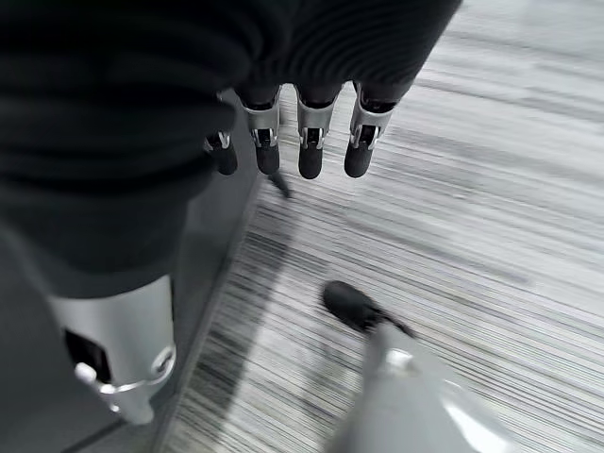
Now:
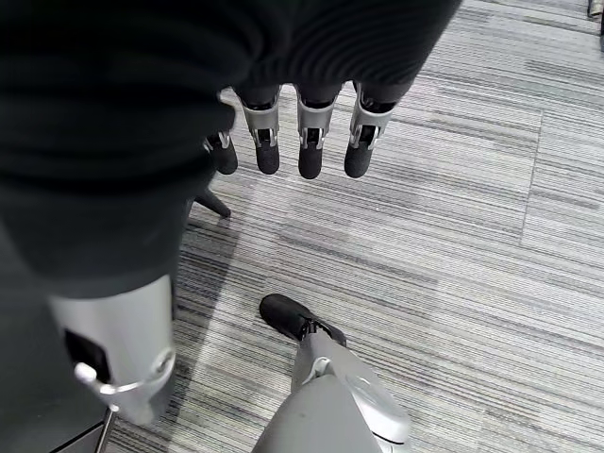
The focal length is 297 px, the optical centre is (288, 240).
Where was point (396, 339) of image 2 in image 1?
[476, 343]
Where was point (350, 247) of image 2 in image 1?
[425, 237]
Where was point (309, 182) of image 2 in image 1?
[376, 164]
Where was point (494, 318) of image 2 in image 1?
[596, 328]
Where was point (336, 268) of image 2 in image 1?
[407, 258]
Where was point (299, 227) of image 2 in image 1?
[366, 212]
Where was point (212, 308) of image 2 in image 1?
[270, 289]
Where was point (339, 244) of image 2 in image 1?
[411, 233]
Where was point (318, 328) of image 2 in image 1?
[388, 322]
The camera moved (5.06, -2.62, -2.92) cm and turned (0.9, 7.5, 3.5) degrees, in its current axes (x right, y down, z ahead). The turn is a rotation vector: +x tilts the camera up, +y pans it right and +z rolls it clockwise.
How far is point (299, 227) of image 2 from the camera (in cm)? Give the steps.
Same point in image 1: (366, 212)
Lens distortion: small
Without the rotation = (366, 212) rotated by (-0.9, -7.5, -3.5) degrees = (324, 214)
Shift in x = 324 - 299 = 25 px
Pixels from centre = 324 - 288 = 36 px
Depth = (focal length * move right - pixels from centre * move ahead) / shift = (297 * 5.06 - 36 * (-2.92)) / 25 = (1502.82 - (-105.12)) / 25 = 1607.94 / 25 = 64.3 cm
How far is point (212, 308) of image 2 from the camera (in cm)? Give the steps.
Same point in image 1: (270, 289)
Lens distortion: small
Without the rotation = (270, 289) rotated by (-0.9, -7.5, -3.5) degrees = (234, 297)
Shift in x = 234 - 212 = 22 px
Pixels from centre = 234 - 288 = -54 px
Depth = (focal length * move right - pixels from centre * move ahead) / shift = (297 * 5.06 - (-54) * (-2.92)) / 22 = (1502.82 - 157.68) / 22 = 1345.14 / 22 = 61.1 cm
